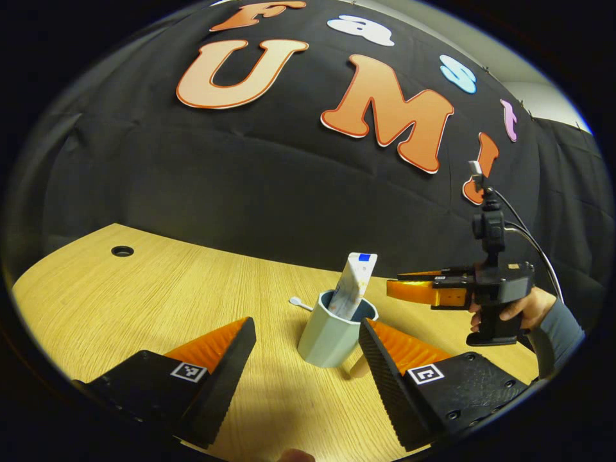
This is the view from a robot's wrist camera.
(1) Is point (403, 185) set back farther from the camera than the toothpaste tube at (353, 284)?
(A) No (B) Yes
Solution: (B)
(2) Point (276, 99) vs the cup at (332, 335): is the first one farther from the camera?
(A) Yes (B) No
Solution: (A)
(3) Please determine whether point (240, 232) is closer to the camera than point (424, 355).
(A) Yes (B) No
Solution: (B)
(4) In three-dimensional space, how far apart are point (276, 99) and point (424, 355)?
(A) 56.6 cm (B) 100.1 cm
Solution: (A)
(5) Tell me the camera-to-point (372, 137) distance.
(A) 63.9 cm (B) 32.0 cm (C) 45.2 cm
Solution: (C)
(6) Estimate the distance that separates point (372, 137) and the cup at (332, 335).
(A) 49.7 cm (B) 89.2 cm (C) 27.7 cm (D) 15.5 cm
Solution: (A)
